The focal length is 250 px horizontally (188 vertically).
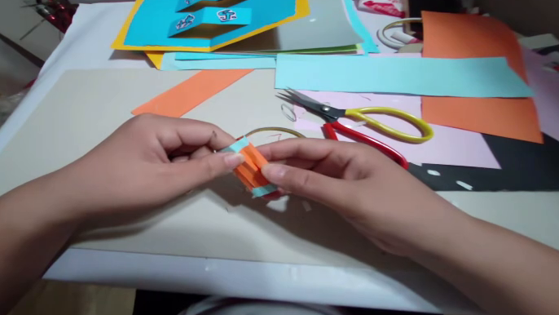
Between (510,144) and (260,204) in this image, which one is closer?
(260,204)

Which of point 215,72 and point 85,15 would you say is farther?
point 85,15

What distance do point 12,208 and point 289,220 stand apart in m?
0.201

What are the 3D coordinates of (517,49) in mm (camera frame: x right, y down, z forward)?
(300, -188, 365)

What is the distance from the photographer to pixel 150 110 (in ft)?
0.911

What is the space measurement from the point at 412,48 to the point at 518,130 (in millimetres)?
182

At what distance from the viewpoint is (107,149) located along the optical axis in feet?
0.447

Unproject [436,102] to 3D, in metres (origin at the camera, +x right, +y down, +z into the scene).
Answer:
(0.177, -0.087, 0.326)

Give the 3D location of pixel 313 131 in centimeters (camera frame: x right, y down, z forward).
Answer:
(3.6, -3.9, 29.1)

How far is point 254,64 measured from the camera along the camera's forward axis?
32.4 centimetres

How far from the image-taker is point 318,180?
172mm

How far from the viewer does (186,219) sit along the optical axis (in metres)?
0.237

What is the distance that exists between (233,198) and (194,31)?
0.314m

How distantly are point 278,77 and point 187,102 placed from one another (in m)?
0.126

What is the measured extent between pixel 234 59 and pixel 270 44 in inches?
2.53

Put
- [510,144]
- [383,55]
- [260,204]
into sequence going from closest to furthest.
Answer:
[260,204] < [510,144] < [383,55]

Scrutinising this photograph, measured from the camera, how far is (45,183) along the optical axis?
0.449 ft

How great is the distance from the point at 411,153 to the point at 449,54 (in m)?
0.209

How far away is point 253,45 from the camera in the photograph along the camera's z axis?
0.337 metres

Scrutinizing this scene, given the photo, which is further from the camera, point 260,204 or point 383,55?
point 383,55

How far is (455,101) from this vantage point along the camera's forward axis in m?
0.329

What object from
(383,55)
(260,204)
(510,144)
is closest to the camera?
(260,204)

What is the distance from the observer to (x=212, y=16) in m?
0.301
